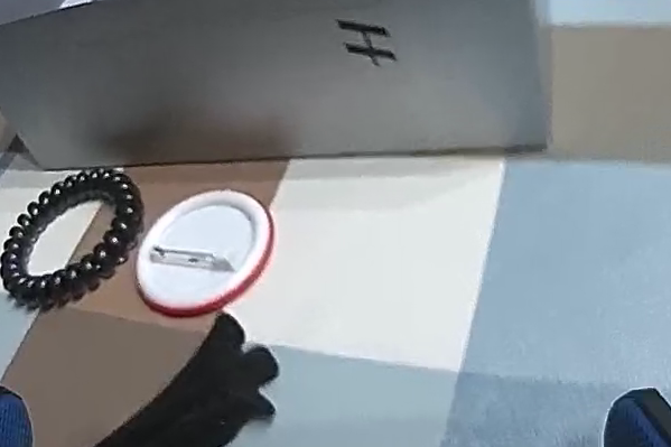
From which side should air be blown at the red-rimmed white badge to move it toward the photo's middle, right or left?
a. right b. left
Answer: b
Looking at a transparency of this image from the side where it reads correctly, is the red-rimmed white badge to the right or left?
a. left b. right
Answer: a
